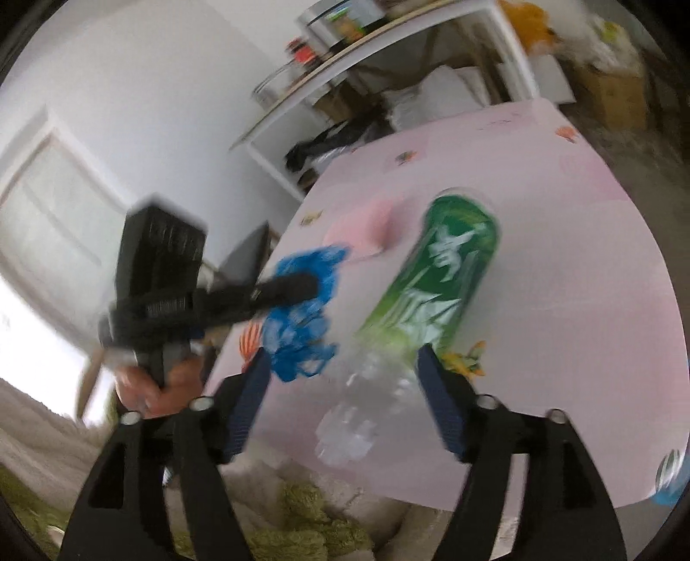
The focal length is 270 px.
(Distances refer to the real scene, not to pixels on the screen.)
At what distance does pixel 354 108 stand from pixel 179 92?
1.192m

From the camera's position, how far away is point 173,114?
3.804 feet

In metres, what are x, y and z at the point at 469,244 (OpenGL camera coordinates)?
(0.085, 0.028, -0.161)

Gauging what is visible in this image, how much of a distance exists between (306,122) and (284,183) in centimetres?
59.3

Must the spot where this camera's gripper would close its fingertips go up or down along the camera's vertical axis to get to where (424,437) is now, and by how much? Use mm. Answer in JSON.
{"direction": "down", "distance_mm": 63}

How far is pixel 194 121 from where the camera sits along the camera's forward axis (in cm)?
126.4

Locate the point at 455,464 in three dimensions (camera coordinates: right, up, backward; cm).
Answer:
(6.9, -10.9, -12.4)

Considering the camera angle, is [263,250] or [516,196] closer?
[516,196]

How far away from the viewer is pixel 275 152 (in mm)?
1321

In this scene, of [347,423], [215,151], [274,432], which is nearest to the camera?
[347,423]

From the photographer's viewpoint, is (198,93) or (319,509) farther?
(198,93)

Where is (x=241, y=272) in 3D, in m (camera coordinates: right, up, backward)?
(-0.316, 0.042, -0.794)

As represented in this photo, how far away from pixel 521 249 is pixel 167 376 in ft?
0.973

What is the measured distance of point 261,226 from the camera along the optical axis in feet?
3.050

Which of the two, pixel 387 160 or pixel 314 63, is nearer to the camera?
pixel 387 160

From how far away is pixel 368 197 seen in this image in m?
0.407

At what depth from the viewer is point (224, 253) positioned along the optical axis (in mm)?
1549

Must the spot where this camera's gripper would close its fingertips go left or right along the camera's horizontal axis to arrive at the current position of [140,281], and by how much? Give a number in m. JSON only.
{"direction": "left", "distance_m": 0.136}

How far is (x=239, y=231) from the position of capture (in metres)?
1.588

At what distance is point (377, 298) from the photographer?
260 mm

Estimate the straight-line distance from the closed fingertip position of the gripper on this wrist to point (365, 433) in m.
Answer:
0.089

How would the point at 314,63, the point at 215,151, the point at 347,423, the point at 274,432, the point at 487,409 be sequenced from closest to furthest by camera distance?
1. the point at 487,409
2. the point at 347,423
3. the point at 274,432
4. the point at 314,63
5. the point at 215,151

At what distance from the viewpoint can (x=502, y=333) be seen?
0.159 metres

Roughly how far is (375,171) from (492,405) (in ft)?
1.519

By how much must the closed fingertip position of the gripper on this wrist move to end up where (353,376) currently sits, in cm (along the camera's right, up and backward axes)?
(0.9, -4.2, -8.9)

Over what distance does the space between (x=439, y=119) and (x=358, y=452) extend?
567 millimetres

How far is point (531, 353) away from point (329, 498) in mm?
202
